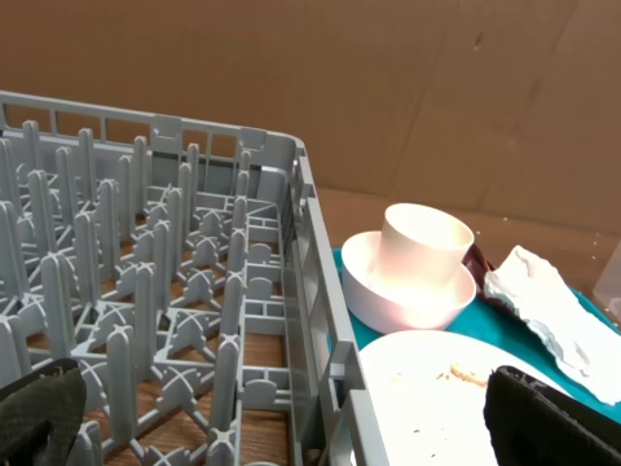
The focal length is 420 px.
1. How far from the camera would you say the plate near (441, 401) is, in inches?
12.0 inches
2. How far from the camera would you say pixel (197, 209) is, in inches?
18.4 inches
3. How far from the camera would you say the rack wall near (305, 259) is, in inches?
12.1 inches
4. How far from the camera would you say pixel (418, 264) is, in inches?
13.5 inches
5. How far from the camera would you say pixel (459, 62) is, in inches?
21.4 inches
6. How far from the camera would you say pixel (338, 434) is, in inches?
7.5 inches
